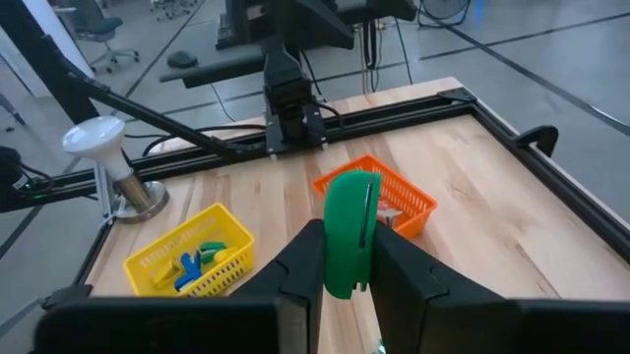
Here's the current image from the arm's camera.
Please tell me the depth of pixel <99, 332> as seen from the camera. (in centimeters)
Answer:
3.6
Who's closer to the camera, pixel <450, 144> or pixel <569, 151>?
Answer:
pixel <450, 144>
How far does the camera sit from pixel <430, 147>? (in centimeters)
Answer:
59.9
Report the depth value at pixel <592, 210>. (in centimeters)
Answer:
42.0
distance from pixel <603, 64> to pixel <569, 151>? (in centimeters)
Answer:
122.4
